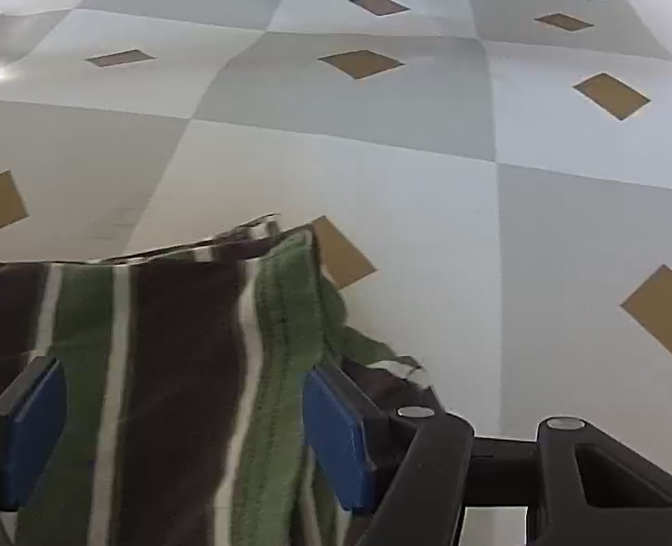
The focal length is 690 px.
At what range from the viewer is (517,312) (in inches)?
11.72

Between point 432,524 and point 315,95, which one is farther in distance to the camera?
point 315,95

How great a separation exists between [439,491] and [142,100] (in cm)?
36.4

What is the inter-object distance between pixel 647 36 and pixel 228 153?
42.9cm

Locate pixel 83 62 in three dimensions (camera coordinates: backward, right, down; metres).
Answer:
(-0.460, -0.179, -0.152)

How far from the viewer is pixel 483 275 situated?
31.2 cm

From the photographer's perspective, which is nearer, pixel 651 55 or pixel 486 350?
pixel 486 350

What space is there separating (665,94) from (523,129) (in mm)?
135

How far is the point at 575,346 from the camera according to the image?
285 mm

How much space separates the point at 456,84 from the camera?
425 millimetres

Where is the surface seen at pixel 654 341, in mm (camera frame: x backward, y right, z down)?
(-288, 145, 33)

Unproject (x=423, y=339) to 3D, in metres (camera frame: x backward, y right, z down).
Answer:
(-0.284, 0.036, 0.027)

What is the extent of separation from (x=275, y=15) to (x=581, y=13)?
298 millimetres

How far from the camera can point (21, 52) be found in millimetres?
481

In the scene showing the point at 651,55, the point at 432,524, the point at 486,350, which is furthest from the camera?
the point at 651,55

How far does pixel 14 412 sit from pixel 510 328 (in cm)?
23.2

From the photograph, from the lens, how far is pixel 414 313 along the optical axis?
29.4cm

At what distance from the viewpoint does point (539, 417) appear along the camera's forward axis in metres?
0.260

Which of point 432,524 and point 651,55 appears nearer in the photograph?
point 432,524

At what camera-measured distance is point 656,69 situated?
1.537 feet

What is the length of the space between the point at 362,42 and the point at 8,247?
304 millimetres

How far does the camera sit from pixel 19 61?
46.3cm

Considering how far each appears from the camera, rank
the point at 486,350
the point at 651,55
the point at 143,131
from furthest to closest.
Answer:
the point at 651,55 > the point at 143,131 > the point at 486,350
